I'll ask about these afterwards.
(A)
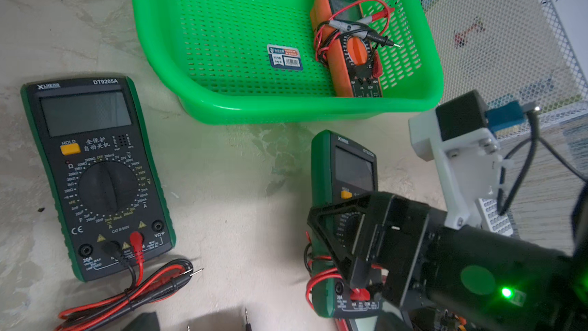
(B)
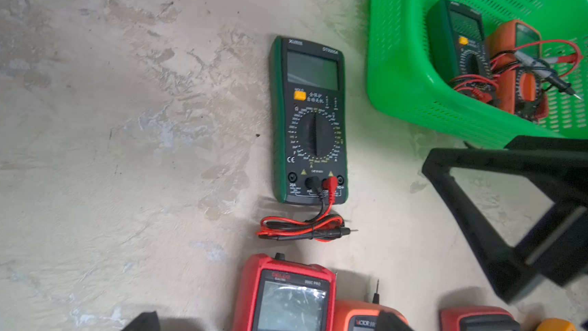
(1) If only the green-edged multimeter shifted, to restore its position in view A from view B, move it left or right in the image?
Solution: Left
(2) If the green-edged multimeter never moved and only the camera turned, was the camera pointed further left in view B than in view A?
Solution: Yes
